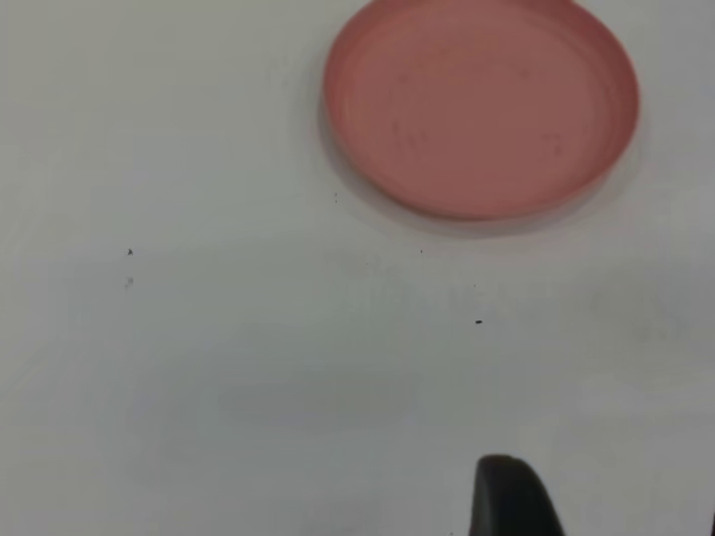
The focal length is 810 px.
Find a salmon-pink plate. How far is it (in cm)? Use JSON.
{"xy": [479, 108], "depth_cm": 53.7}
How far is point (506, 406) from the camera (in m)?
0.449
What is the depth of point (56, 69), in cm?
56.1
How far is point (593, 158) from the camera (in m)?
0.512
